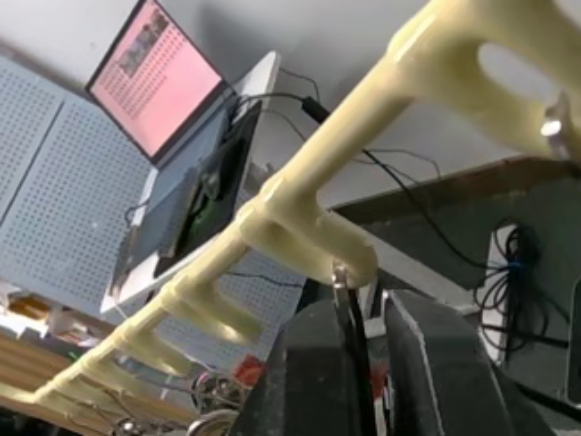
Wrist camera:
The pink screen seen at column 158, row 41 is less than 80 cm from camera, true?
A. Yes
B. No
B. No
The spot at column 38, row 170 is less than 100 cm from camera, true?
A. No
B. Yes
A. No
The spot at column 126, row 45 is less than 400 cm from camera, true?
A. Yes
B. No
A. Yes
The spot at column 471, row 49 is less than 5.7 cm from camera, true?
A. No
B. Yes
A. No
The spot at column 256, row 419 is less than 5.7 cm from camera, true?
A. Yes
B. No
B. No
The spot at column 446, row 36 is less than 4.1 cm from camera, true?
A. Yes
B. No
B. No
